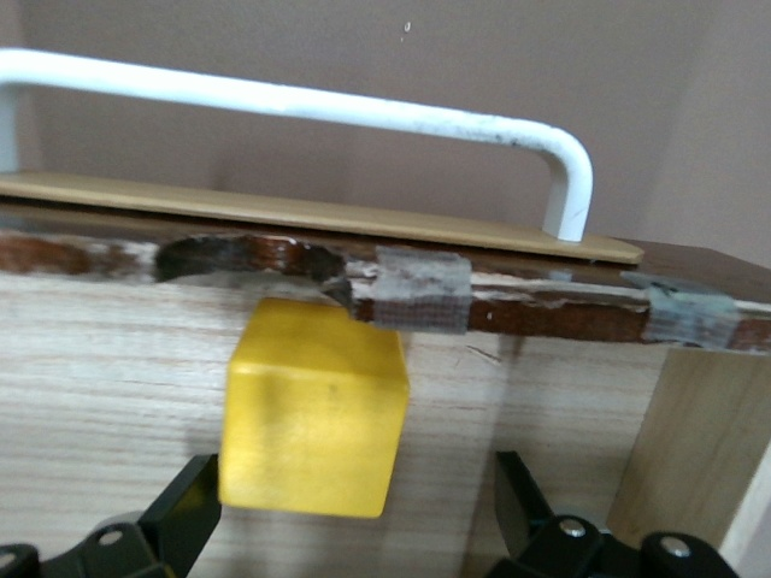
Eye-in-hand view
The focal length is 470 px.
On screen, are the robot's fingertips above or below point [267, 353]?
below

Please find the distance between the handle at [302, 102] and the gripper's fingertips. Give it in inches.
4.6

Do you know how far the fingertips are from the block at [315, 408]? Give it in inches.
1.9

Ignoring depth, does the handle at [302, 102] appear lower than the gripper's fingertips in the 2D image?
no

